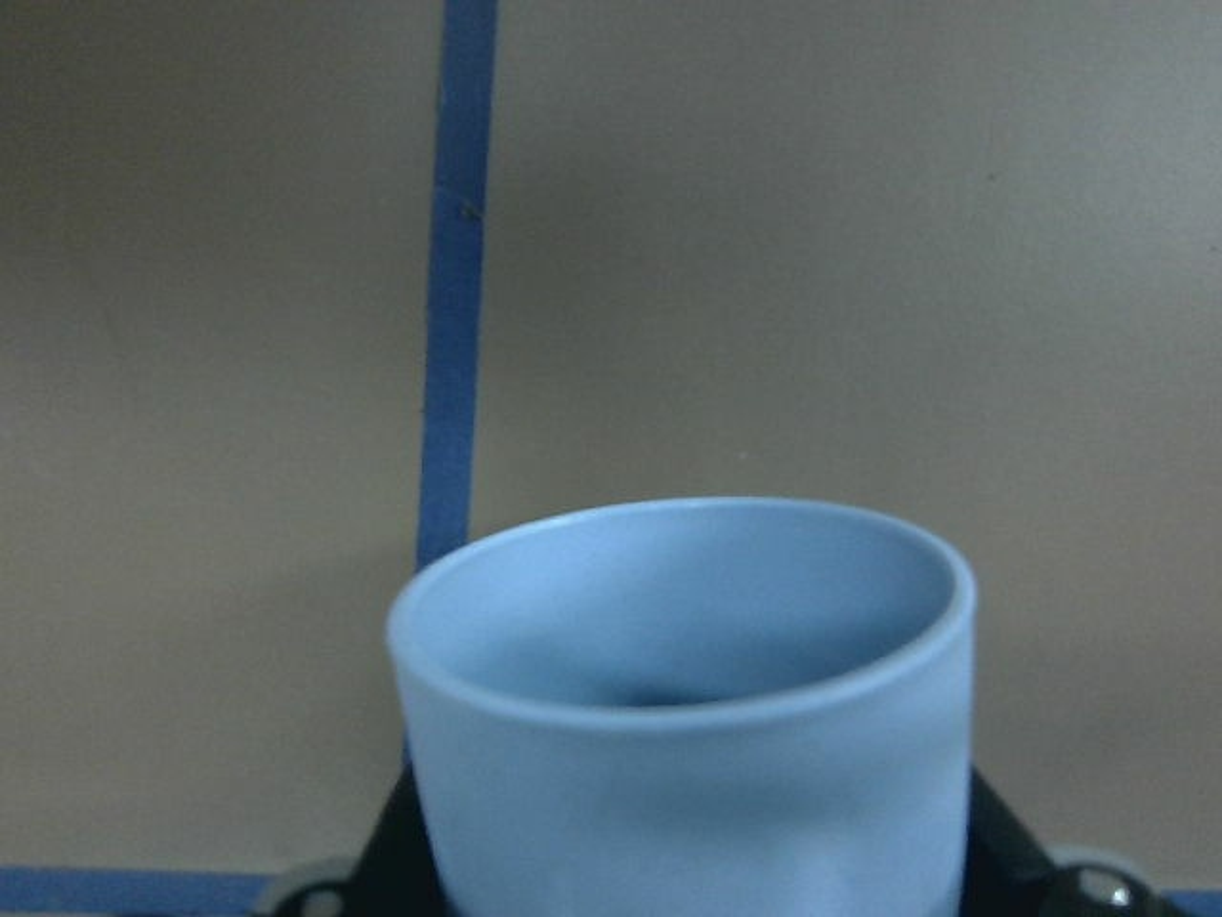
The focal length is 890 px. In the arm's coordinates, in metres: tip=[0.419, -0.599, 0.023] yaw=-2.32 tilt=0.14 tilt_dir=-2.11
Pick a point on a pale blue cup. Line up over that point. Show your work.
Pale blue cup: at (739, 734)
Going straight down, the gripper lands at: (650, 713)
Error right in the image ≈ -0.003 m
Error up in the image ≈ 0.028 m (measured parallel to the ground, though from here the point appears below the landing spot)
Image right, in the arm's axes = (cos(yaw), sin(yaw)) = (cos(-2.32), sin(-2.32)) = (-0.681, -0.732)
Image up, in the arm's axes = (-sin(yaw), cos(yaw)) = (0.732, -0.681)
Move = error right * image right + error up * image up = -0.003 * (-0.681, -0.732) + 0.028 * (0.732, -0.681) = (0.023, -0.017) m
New position = tip + move = (0.419, -0.599) + (0.023, -0.017) = (0.442, -0.616) m
Length of the move = sqrt(0.023^2 + (-0.017)^2) = 0.029 m
Lined up already (within 0.02 m)? 0.029 >= 0.02, so no
